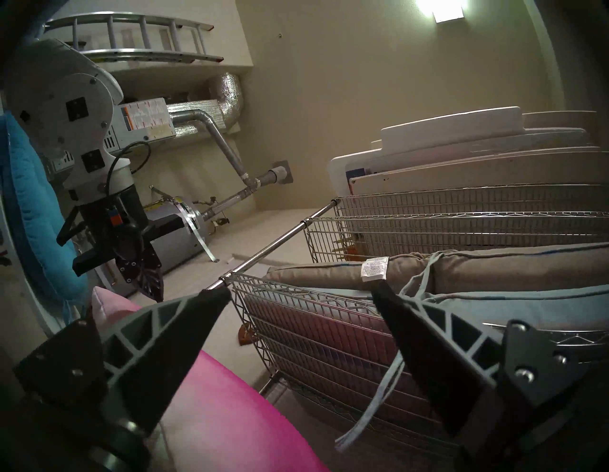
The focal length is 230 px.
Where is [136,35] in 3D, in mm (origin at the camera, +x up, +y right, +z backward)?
(1575, -1331, -1440)

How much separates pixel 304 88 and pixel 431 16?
129.0cm

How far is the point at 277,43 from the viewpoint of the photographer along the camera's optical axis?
2167 millimetres

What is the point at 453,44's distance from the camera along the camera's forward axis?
4.428 ft

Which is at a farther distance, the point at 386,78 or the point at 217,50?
the point at 217,50

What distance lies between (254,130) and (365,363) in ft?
9.65

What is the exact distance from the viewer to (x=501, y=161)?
62.2 centimetres

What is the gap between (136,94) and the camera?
1975 millimetres

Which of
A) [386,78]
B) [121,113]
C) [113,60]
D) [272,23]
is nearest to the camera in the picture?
[113,60]

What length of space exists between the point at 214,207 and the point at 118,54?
5.445ft

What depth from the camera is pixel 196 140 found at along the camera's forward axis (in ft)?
8.18

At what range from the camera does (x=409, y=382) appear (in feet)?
1.31

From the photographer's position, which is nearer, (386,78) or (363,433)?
(363,433)

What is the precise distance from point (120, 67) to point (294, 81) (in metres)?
1.59

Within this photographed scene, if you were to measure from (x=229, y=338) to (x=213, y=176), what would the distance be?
2305 millimetres

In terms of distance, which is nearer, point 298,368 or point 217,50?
point 298,368

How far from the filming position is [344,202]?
1.05m

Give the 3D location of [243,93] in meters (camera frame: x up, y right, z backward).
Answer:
(1.683, -0.703, -2.702)

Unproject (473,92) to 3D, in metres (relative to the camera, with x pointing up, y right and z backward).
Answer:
(1.001, 1.252, -1.434)

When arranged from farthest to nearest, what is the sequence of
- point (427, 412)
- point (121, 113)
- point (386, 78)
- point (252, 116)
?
1. point (252, 116)
2. point (386, 78)
3. point (121, 113)
4. point (427, 412)

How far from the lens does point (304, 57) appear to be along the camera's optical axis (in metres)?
2.08

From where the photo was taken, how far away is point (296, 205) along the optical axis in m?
2.99

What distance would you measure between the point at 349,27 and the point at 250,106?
4.778 ft
